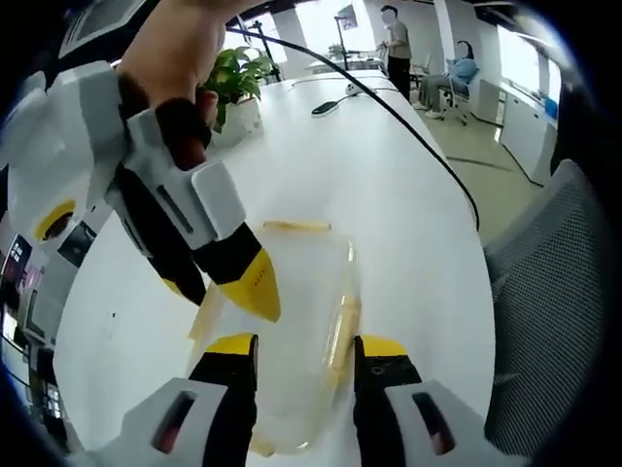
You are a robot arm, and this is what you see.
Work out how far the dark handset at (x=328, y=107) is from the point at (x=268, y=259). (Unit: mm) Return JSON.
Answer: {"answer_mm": 621}
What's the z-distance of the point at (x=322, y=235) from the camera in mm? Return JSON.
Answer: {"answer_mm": 259}
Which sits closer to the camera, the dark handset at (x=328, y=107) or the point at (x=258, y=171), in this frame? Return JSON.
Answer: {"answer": "point at (x=258, y=171)"}
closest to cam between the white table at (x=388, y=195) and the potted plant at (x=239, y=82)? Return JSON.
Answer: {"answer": "white table"}
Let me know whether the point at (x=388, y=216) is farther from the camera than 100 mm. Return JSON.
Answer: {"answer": true}
